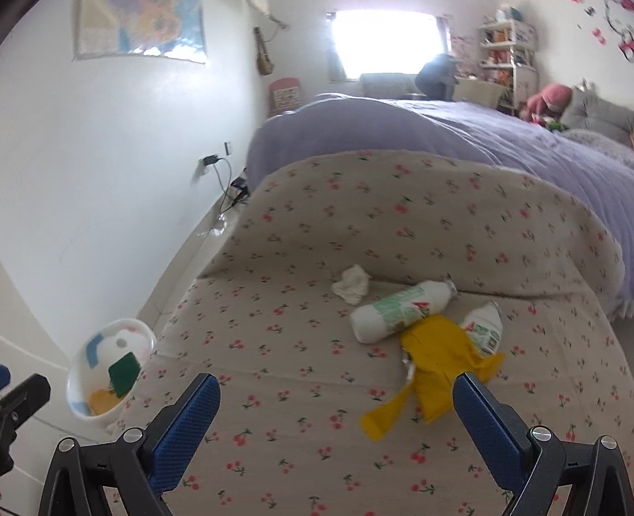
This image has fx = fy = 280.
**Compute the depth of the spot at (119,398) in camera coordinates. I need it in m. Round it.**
The spot at (119,398) sits about 0.29 m away.

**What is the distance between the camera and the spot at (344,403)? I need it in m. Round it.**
About 0.22 m.

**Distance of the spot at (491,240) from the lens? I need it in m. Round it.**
About 0.26 m.

